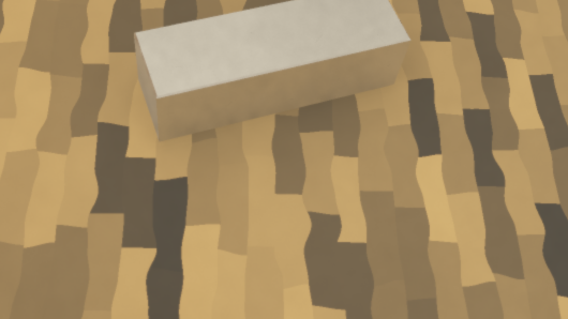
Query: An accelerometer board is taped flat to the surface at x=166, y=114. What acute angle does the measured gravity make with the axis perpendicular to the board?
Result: ~90 deg
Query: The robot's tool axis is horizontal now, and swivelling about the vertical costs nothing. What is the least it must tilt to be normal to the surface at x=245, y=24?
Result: ~90 deg
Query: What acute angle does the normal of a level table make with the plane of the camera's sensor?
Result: ~58 deg
